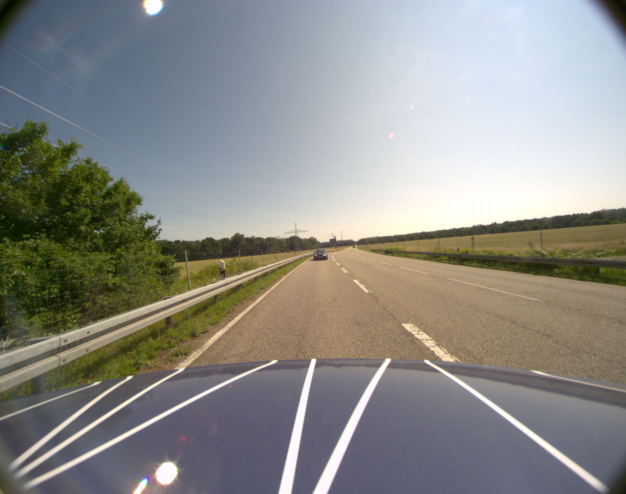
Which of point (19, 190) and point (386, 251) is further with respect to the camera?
point (386, 251)

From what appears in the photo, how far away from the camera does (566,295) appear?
682 centimetres

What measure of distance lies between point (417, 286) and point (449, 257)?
11.6 m

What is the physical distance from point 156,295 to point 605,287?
1626 centimetres

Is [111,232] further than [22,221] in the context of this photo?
Yes

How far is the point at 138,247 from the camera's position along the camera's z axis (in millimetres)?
7468

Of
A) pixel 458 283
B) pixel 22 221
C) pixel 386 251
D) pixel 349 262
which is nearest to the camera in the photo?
pixel 22 221

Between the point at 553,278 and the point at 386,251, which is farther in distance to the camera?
the point at 386,251

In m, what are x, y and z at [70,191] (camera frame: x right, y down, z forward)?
(-6.51, -1.54, 5.88)

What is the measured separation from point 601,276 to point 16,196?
1846cm

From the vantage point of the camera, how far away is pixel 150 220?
29.2 ft

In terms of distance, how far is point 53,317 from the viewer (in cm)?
497

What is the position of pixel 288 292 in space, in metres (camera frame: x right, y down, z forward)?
(-0.97, 1.64, 8.25)

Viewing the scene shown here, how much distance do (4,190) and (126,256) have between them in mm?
3034

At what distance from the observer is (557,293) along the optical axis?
7.02 m

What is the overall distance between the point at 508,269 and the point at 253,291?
1366 cm

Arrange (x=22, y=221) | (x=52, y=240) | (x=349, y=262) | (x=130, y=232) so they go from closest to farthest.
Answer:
(x=22, y=221)
(x=52, y=240)
(x=130, y=232)
(x=349, y=262)

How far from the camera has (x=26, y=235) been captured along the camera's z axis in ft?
17.8

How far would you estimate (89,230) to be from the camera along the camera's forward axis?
6519 mm

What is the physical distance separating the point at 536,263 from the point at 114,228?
1806 cm

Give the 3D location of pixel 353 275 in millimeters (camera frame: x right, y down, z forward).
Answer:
(2273, 1505, 12716)

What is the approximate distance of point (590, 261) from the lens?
874cm

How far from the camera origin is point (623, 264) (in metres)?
8.17
